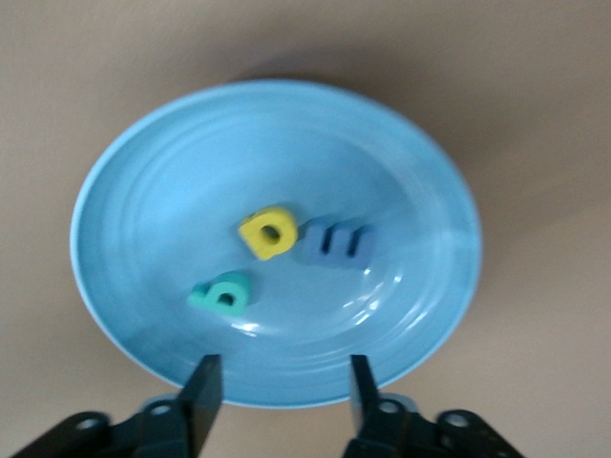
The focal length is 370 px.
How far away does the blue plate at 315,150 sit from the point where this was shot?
About 16.7 cm.
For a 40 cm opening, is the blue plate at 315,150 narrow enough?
Yes.
